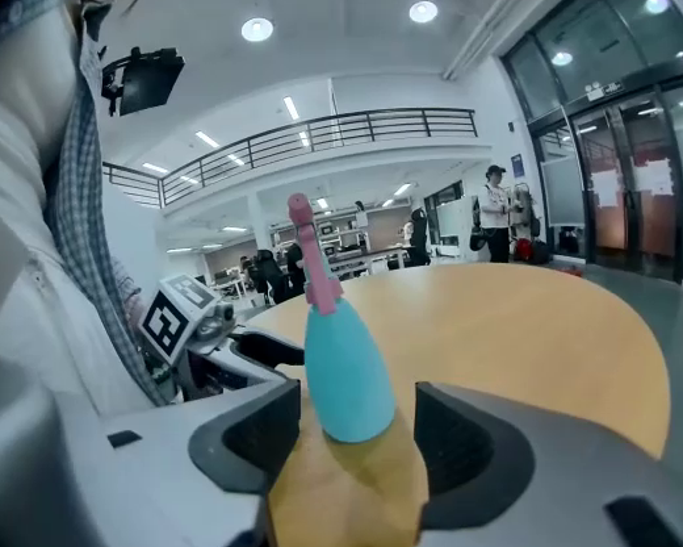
the bottle at (343, 364) distance to camera (m) ... 0.13
the spot at (335, 122) vs the spot at (493, 301) closest ... spot at (493, 301)
the spot at (418, 147) camera depth (m) ... 3.44
est. distance the bottle at (343, 364) to the spot at (493, 301) (m) ... 0.36
Distance (the spot at (264, 138), the spot at (418, 147)) (m) ... 3.19
distance from camera to the spot at (399, 305) (m) ... 0.43
the spot at (377, 149) distance from viewpoint (m) ... 3.46
depth at the spot at (401, 201) (m) ... 5.19
